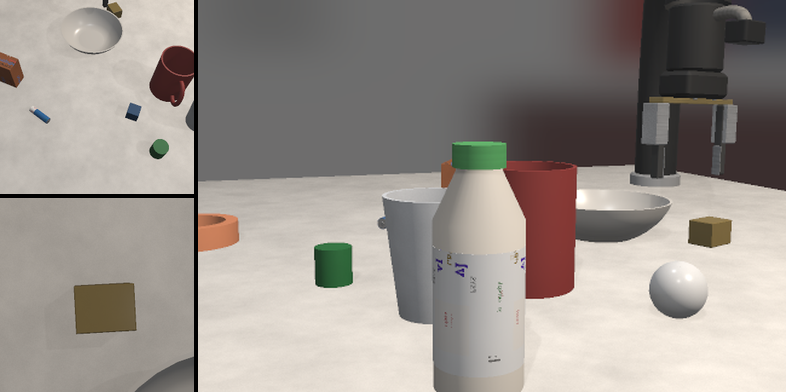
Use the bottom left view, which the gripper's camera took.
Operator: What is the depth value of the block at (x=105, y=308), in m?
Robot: 0.190 meters
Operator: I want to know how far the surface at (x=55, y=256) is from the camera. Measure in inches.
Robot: 8.4 inches
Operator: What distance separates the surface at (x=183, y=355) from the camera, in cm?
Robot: 17.7 centimeters
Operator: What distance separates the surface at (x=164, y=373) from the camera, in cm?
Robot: 19.2 centimeters
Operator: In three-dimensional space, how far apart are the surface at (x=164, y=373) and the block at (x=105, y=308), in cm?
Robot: 5.4 centimeters
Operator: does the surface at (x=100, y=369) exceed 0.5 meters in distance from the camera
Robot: Nope
